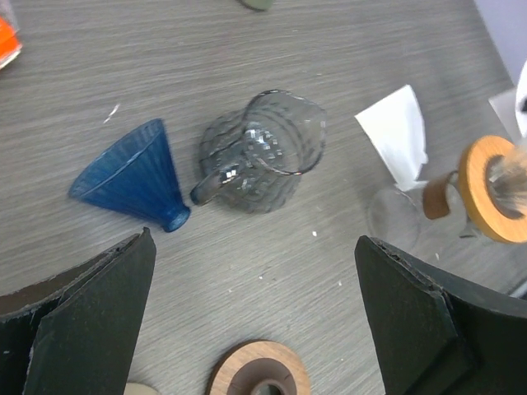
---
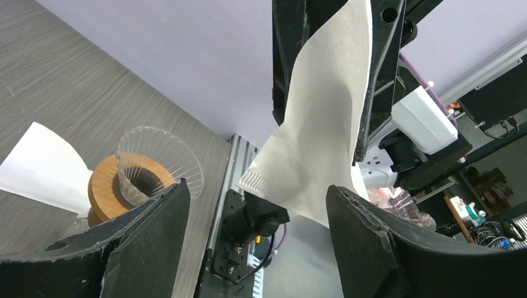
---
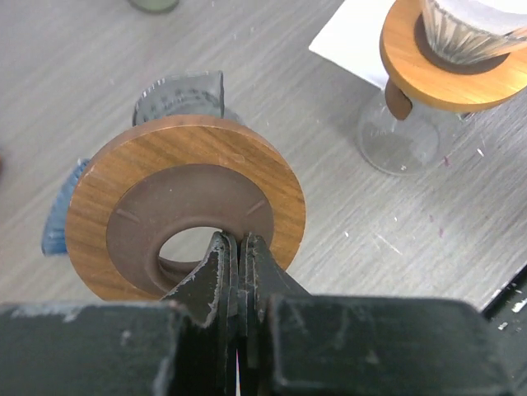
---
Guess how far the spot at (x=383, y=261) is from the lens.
34 cm.
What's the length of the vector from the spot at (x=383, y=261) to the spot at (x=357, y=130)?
14 cm.
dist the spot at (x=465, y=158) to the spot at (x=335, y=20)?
21 cm.
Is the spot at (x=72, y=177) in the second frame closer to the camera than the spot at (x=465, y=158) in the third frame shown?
No.
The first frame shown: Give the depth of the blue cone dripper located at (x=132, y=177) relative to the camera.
27 cm.
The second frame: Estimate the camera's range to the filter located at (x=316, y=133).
13 cm.
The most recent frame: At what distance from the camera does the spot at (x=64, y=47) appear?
43 cm.
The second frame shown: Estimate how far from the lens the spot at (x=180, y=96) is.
73 cm.
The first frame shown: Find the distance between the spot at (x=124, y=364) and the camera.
12 cm.
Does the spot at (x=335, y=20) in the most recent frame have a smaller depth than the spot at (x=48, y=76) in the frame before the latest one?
Yes.
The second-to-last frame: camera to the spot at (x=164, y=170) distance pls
35 cm.
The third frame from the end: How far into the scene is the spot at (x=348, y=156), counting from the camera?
44 cm.
